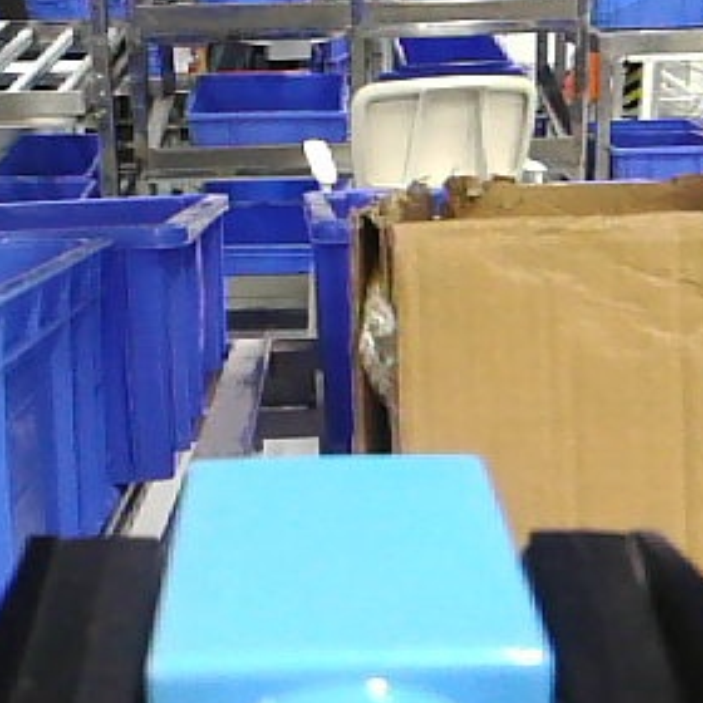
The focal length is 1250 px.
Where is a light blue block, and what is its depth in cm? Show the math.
Position in the image: (352, 656)
Opposite edges: (149, 694), (551, 694)
Size in the image = 551 − 149 = 402 px
Real size ≈ 2.8 cm
Depth = focal length × real size ÷ size in the image = 1250 × 2.8 ÷ 402 = 8.7 cm
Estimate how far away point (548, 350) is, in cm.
44.2
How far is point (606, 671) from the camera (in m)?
0.093
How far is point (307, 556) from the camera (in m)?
0.100
